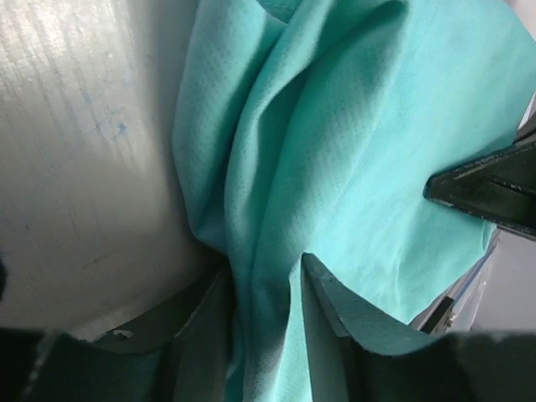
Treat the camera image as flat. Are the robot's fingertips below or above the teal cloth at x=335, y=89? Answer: below
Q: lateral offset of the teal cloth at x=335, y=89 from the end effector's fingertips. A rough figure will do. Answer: 2 cm right
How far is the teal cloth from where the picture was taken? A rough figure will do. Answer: 12 cm
